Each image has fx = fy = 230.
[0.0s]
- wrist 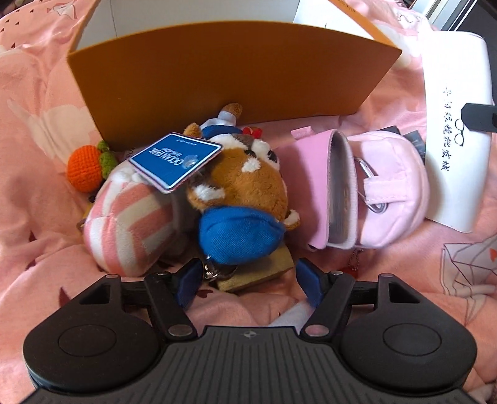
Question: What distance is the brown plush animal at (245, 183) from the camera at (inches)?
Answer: 4.7

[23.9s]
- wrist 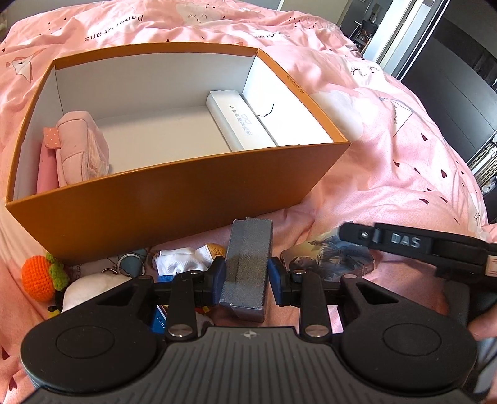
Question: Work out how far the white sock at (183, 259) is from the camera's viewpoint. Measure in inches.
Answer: 6.7

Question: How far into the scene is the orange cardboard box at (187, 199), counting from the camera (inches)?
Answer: 6.8

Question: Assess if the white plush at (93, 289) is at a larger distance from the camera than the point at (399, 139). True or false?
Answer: False

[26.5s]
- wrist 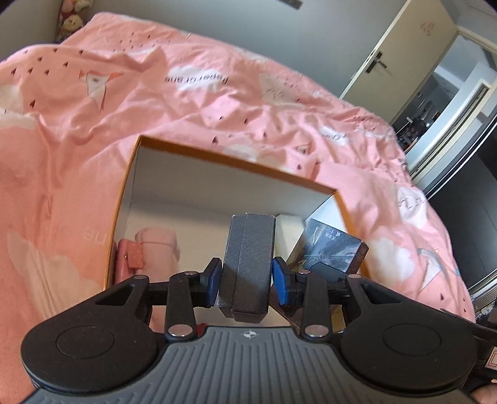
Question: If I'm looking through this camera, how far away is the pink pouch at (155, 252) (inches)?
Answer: 7.5

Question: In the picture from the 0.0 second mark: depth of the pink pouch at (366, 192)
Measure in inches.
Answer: 5.1

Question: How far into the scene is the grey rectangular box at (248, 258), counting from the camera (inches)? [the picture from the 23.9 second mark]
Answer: 6.0

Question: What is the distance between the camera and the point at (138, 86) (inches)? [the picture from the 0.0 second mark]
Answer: 5.2

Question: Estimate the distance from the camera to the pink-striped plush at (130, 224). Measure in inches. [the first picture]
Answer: 4.4

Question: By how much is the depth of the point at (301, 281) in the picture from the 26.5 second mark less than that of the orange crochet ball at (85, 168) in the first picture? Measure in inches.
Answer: 2.0

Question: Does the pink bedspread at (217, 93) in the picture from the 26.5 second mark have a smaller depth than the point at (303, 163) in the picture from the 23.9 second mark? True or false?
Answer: False

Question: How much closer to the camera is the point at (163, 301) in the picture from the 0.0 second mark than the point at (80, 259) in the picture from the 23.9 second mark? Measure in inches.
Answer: 3.8

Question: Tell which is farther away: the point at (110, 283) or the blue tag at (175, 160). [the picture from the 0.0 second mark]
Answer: blue tag at (175, 160)

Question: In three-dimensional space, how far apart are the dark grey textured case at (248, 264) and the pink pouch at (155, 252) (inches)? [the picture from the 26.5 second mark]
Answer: 3.7

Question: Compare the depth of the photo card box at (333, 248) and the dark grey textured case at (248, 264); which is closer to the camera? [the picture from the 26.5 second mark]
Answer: dark grey textured case

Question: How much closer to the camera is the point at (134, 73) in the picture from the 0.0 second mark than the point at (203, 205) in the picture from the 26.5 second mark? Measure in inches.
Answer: 8.7

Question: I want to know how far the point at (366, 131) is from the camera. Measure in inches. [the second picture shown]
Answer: 12.4

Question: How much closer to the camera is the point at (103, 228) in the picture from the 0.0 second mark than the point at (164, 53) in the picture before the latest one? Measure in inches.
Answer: 5.1

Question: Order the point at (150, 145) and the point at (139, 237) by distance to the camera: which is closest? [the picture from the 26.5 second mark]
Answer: point at (139, 237)

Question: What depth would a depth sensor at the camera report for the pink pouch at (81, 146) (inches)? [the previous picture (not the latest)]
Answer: 6.0

